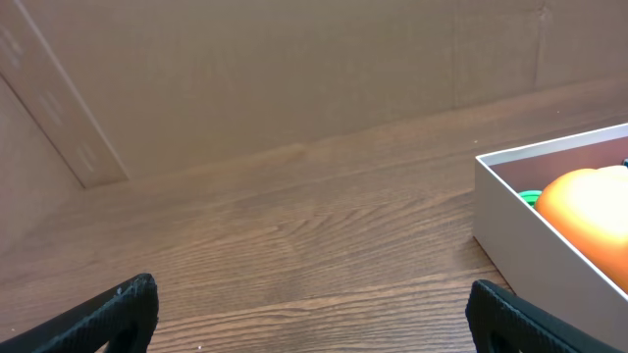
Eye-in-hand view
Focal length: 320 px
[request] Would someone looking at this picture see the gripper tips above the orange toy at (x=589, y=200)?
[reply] No.
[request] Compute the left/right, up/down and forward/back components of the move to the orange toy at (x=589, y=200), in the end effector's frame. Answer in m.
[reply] Right 0.183 metres, down 0.034 metres, forward 0.111 metres.
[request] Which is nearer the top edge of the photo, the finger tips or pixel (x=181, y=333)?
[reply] The finger tips.
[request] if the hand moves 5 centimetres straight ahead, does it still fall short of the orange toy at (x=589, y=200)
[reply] Yes.
